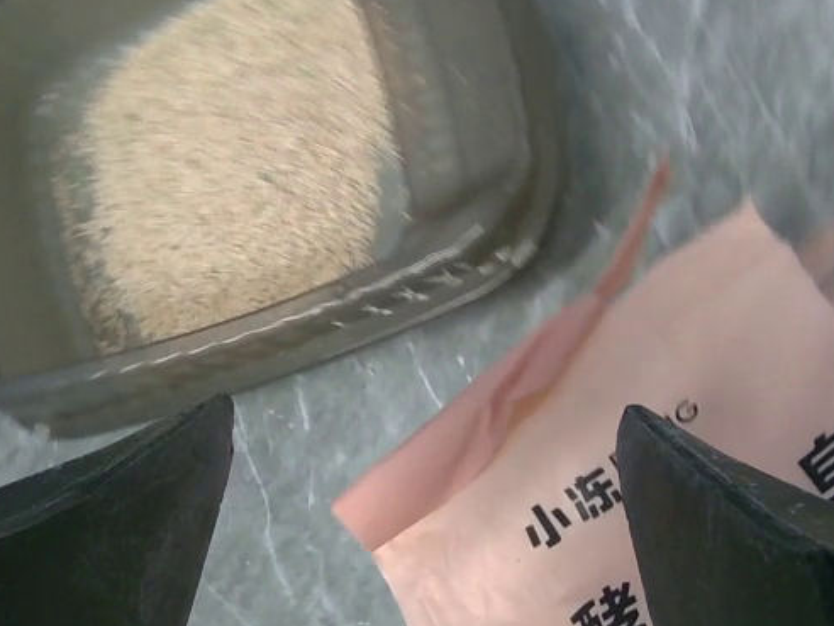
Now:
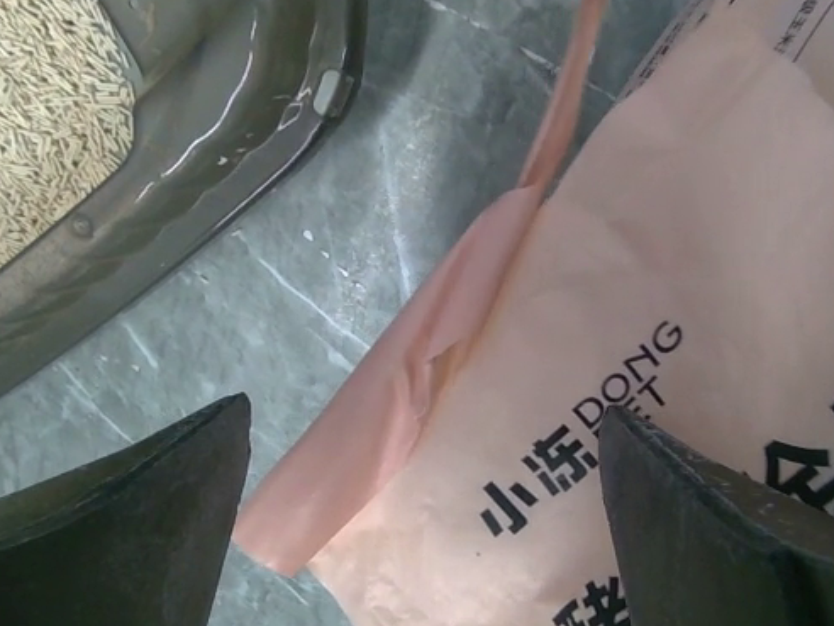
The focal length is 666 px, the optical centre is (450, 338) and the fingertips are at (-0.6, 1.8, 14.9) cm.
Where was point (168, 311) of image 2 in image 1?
[335, 389]
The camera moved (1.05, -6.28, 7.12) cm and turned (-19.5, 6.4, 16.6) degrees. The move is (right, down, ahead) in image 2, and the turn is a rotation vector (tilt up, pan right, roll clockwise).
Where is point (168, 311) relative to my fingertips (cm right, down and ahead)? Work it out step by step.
Match in image 1: (335, 389)
Lens distortion: small
Corrected for the turn = (335, 389) rotated by (19.5, -6.4, -16.6) degrees = (240, 204)
Parallax in y = 204 − 311 = -107 px
Pixels from centre = 204 − 338 = -134 px
Depth = (focal length × move down − pixels from centre × move ahead) ÷ parallax = (666 × (-6.28) − (-134) × 7.12) ÷ (-107) = (-4182.48 − (-954.08)) ÷ (-107) = -3228.4 ÷ (-107) = 30.2 cm
Right of the camera = (x − centre x) × depth ÷ focal length = (168 − 450) × 30.2 ÷ 666 = -12.8 cm
Down from the camera = (y − centre y) × depth ÷ focal length = (311 − 338) × 30.2 ÷ 666 = -1.2 cm
Offset = (right, down, depth) − fingertips = (-12.8, -1.2, 30.2) − (-0.6, 1.8, 14.9) = (-12.2, -3.0, 15.3) cm
Between the fingers? no
